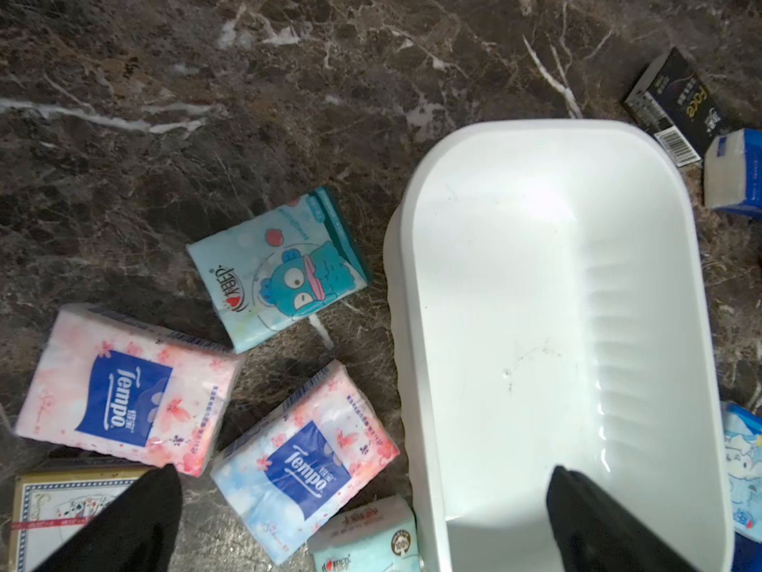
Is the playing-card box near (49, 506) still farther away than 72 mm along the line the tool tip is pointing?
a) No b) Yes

a) No

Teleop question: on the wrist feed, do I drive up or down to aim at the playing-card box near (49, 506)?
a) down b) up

a) down

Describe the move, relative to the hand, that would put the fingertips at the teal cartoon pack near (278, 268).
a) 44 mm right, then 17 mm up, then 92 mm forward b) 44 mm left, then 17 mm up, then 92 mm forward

b) 44 mm left, then 17 mm up, then 92 mm forward

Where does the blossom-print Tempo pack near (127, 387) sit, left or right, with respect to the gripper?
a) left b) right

a) left

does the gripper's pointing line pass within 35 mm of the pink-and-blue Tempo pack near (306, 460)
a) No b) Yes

a) No

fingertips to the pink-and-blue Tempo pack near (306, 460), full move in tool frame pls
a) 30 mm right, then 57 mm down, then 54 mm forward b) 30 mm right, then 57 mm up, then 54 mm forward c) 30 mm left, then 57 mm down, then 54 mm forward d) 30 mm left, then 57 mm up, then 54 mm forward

c) 30 mm left, then 57 mm down, then 54 mm forward

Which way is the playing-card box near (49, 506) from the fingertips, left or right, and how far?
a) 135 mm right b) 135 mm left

b) 135 mm left

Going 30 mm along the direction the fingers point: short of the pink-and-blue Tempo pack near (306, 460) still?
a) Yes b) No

a) Yes

